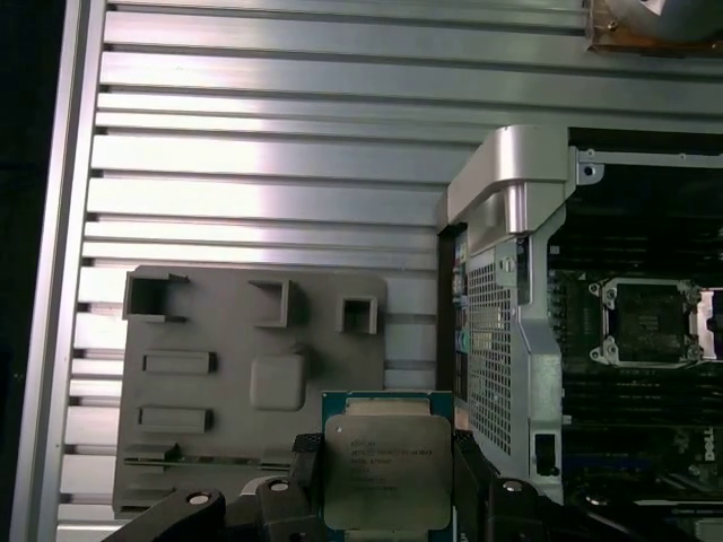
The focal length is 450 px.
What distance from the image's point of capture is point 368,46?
418mm

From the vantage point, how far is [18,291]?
1.197 metres

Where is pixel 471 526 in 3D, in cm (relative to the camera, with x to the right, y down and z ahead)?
(3.0, 6.7, 11.9)

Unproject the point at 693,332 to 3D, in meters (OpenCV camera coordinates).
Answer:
(0.280, 0.048, 0.372)

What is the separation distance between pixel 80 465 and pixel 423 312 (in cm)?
31.8

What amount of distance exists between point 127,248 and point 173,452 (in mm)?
178

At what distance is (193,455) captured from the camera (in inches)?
14.55

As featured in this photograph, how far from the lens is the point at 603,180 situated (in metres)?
0.242

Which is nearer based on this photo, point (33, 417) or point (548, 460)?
point (548, 460)

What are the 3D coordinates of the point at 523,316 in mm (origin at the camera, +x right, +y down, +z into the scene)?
(88, 22, 239)

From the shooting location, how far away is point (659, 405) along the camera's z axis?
369 millimetres

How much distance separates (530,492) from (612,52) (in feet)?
1.506

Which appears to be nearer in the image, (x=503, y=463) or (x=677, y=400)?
(x=503, y=463)

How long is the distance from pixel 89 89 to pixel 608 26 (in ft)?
1.590

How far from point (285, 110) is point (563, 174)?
0.878 ft

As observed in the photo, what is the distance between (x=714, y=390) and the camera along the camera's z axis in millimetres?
370

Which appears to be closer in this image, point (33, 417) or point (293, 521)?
point (293, 521)

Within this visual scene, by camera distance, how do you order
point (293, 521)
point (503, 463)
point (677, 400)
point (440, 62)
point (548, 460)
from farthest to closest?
point (440, 62) > point (677, 400) > point (503, 463) > point (548, 460) > point (293, 521)

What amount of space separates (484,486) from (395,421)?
0.039 metres

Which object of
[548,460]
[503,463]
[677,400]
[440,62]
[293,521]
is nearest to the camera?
[293,521]

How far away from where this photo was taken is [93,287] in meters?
0.389

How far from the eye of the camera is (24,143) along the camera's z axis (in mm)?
1228

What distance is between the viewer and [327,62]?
0.415 meters
